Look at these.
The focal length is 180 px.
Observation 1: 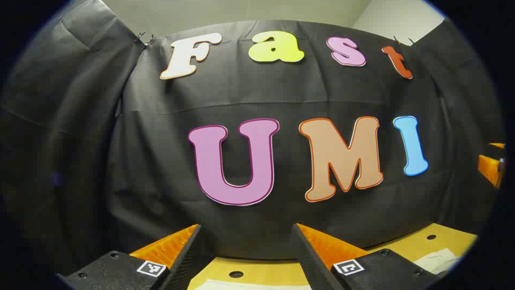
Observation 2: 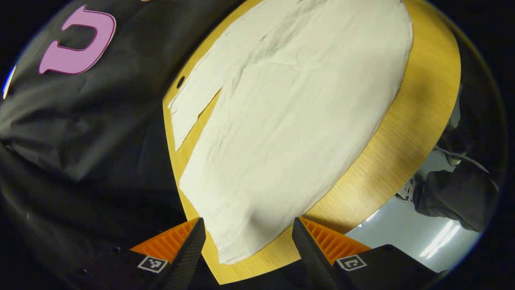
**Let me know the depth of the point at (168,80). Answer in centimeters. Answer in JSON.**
{"estimate_cm": 57.4}

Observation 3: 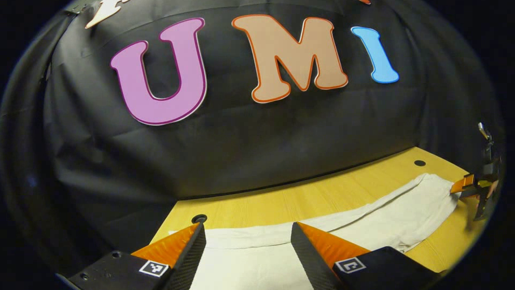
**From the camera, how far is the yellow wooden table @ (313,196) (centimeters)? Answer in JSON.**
{"estimate_cm": 50.0}

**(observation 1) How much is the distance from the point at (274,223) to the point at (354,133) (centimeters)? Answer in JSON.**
{"estimate_cm": 44.7}

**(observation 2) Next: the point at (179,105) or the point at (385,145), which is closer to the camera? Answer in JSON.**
{"estimate": "point at (385,145)"}

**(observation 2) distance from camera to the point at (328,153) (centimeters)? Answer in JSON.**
{"estimate_cm": 14.9}

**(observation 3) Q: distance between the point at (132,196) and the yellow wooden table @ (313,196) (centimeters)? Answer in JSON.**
{"estimate_cm": 62.5}

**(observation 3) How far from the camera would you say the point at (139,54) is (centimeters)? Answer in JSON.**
{"estimate_cm": 32.6}

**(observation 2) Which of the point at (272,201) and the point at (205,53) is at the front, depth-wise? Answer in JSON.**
{"estimate": "point at (272,201)"}

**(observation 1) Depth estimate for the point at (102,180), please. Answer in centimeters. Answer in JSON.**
{"estimate_cm": 48.9}

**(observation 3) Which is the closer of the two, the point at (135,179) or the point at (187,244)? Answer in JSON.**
{"estimate": "point at (187,244)"}

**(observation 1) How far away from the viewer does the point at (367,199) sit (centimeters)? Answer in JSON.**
{"estimate_cm": 51.2}

